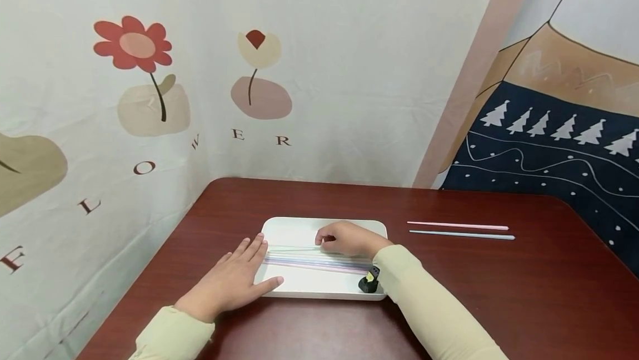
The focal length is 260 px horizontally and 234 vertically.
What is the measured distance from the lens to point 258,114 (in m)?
0.637

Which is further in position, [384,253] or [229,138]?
[229,138]

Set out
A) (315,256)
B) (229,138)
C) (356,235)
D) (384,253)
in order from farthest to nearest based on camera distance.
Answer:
(229,138)
(315,256)
(356,235)
(384,253)

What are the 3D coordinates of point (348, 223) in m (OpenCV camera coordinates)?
(0.058, 0.095, 0.514)

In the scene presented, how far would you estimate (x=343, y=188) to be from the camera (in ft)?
2.462

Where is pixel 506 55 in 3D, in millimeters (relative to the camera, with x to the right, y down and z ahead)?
(369, -274, 487)

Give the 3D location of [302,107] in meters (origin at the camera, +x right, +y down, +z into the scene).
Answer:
(-0.038, -0.186, 0.608)

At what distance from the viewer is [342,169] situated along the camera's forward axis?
0.705 meters

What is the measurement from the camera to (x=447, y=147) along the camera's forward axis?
61.8cm

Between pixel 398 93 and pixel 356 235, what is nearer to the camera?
pixel 356 235

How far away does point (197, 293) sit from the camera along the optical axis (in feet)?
1.340

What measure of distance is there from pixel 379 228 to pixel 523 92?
0.448 meters

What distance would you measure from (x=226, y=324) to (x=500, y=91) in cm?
73.5

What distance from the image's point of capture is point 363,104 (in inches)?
22.95

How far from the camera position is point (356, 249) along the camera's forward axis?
0.489 m

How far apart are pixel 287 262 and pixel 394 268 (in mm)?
222

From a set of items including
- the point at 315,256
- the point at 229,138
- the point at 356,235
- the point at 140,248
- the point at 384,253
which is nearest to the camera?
the point at 384,253

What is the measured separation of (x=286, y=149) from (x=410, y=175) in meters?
0.345

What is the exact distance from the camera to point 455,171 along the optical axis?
0.696m

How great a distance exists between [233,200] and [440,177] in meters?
0.557

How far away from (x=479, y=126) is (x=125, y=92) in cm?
73.0

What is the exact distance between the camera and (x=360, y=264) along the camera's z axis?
1.751 ft

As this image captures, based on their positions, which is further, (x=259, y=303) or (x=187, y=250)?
(x=187, y=250)
